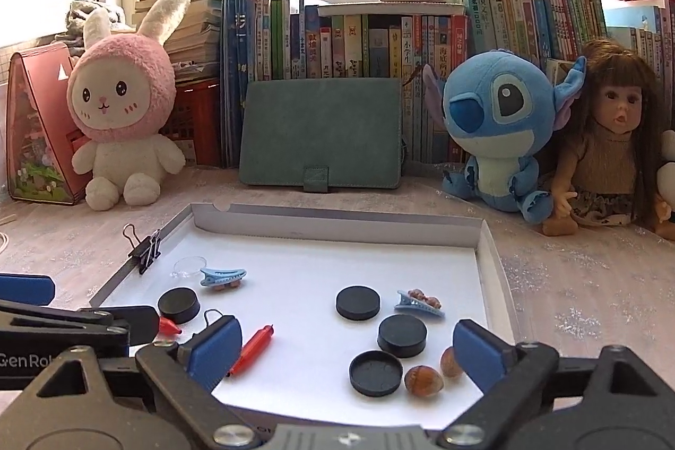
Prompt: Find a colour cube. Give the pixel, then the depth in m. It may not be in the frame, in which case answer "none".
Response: none

